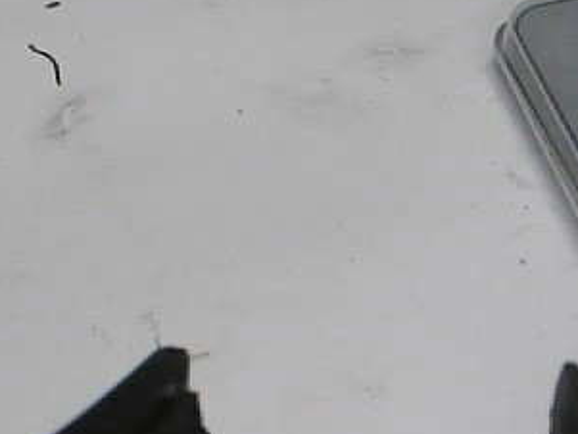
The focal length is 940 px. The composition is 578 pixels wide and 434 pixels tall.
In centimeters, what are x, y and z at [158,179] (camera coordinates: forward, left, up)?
(46.5, 6.2, 1.8)

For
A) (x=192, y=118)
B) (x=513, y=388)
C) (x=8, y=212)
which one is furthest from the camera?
(x=192, y=118)

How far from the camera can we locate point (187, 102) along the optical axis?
49.3 centimetres

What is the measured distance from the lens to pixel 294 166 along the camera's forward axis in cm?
46.7

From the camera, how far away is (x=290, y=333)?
41.4cm

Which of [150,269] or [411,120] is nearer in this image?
[150,269]

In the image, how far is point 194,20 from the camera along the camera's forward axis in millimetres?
528

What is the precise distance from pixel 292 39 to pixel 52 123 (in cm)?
13.3

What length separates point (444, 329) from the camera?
411mm

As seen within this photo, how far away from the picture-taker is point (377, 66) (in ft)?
1.656

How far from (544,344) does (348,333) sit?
86 millimetres

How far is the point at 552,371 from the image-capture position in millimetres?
397

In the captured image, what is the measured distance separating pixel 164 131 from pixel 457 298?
17.1 centimetres

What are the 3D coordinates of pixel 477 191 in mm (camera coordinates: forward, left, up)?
(455, -92, 13)

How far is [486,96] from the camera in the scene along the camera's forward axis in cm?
49.0

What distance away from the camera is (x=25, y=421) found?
39.5 centimetres

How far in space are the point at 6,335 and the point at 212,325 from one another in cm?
8.5

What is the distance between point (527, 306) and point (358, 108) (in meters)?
0.140

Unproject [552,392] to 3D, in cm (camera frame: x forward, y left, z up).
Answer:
(39.1, -11.1, -7.5)

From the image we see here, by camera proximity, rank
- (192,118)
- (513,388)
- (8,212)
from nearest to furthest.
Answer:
(513,388), (8,212), (192,118)

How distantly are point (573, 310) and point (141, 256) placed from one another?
197 millimetres

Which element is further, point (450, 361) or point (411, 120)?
point (411, 120)

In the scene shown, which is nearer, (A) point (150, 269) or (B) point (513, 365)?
(B) point (513, 365)
